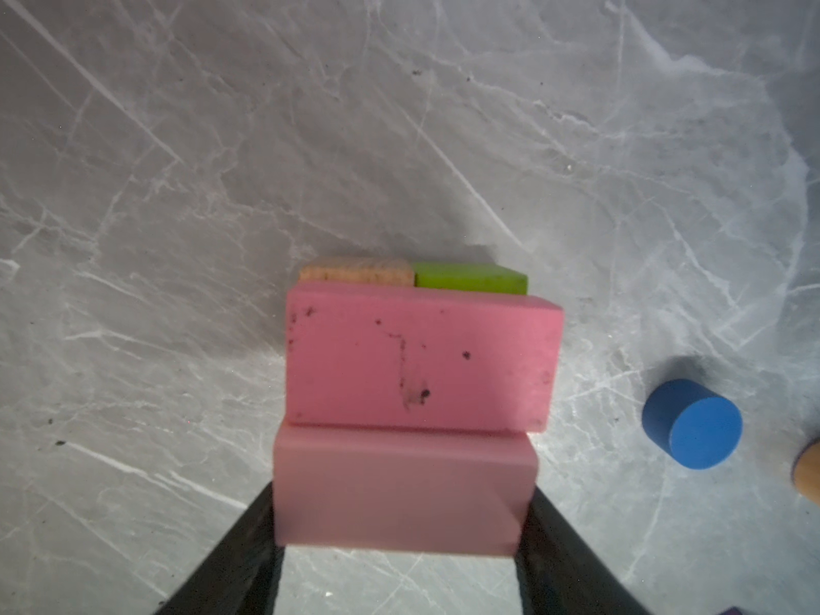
Does the paler pink slab seen at <400, 490> stretch wider than 0.05 metres?
Answer:
nope
what depth is the brighter pink slab seen at <421, 362> at
Answer:
roughly 0.076 metres
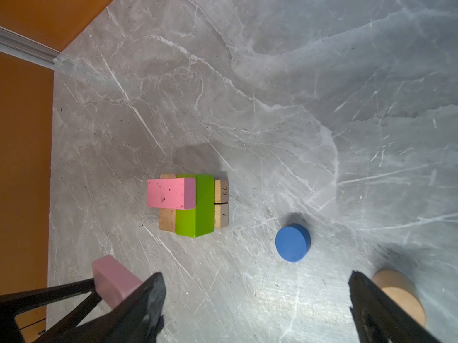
Does the blue cylinder stretch wider than 0.02 metres?
Answer:
yep
what depth is the blue cylinder at
Answer:
roughly 0.177 metres
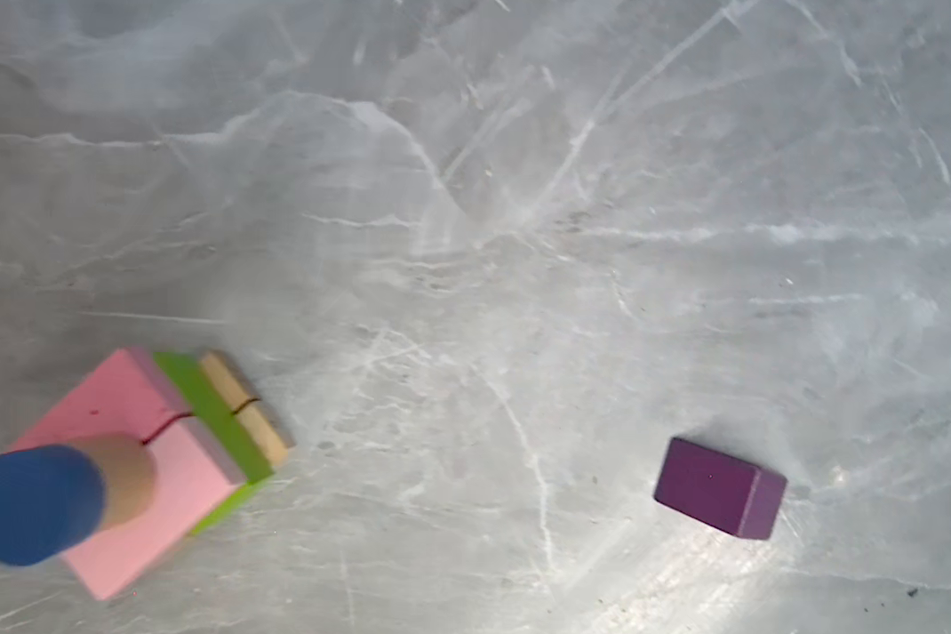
Does the wood block tower stretch wider than 0.05 metres?
Answer:
yep
what depth is the purple block at
Answer:
roughly 0.259 metres
